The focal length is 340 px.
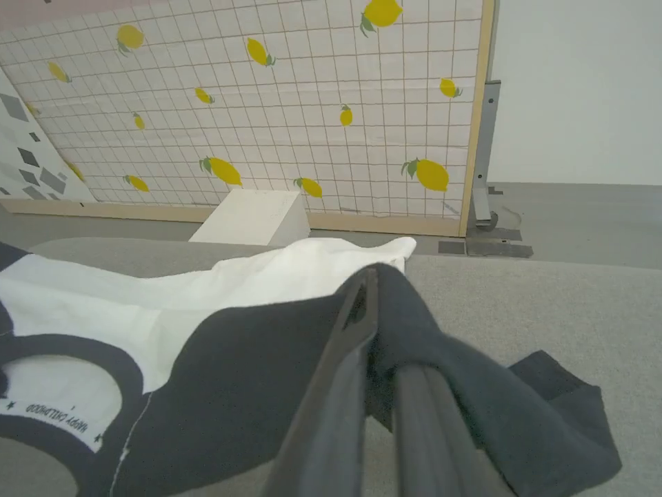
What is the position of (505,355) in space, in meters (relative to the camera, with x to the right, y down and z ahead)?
(0.159, 0.098, 0.294)

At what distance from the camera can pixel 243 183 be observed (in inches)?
40.83

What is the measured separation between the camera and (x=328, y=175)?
932 mm

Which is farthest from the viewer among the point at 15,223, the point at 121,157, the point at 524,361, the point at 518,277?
the point at 15,223

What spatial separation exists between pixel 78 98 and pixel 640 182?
1.604 meters

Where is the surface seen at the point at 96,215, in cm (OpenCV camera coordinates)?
(-87.8, -12.6, 134.3)

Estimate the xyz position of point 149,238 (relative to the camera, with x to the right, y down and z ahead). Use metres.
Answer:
(-0.610, -0.034, 1.206)

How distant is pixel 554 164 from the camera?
2.974ft

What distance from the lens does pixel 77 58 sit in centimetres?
89.9

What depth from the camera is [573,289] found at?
0.340 metres

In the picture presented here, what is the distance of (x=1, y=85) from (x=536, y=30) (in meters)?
1.461

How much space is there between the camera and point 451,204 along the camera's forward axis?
34.62 inches

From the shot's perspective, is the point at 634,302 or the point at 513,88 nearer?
the point at 634,302

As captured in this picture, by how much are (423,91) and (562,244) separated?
58.1 cm

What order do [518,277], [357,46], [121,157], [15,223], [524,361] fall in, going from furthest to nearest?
[15,223] → [121,157] → [357,46] → [518,277] → [524,361]

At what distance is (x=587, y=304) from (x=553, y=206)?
806mm

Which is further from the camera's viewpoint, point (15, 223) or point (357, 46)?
point (15, 223)

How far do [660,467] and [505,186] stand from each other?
91.4cm

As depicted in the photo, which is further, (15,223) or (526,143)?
(15,223)

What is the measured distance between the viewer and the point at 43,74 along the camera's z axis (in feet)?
3.160

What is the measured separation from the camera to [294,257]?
0.420 metres

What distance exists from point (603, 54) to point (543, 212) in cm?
44.5

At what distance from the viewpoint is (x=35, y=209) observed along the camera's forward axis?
56.51 inches
